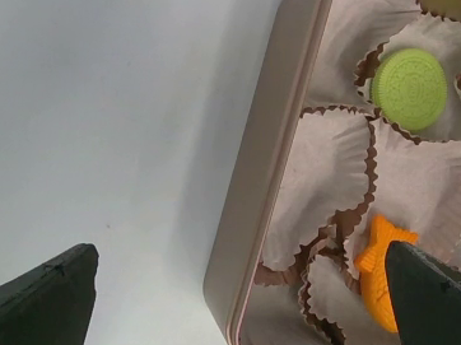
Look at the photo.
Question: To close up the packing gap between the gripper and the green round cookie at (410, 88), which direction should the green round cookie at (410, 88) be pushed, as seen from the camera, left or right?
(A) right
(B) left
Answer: (B) left

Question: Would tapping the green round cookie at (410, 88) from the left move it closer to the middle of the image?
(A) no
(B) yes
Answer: (A) no

